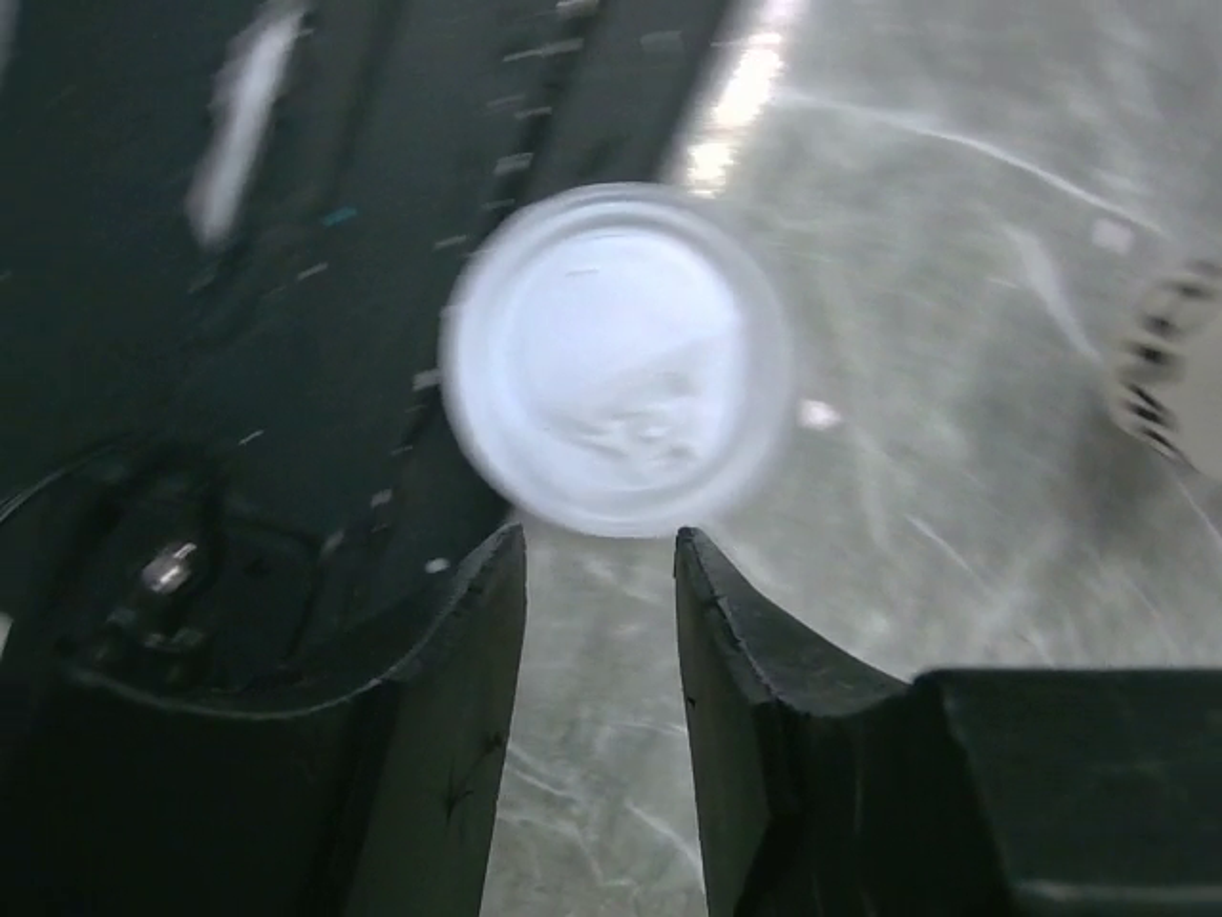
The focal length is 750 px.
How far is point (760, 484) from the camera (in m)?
0.235
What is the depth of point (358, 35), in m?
0.180
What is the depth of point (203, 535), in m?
0.206
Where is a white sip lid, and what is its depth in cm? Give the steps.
Position in the image: (617, 363)
Edges: (616, 184), (616, 535)
Span in the image = 535 - 184 = 351 px
True span: about 10.2 cm
Distance = focal length * true span / span in the image = 750 * 10.2 / 351 = 21.8 cm
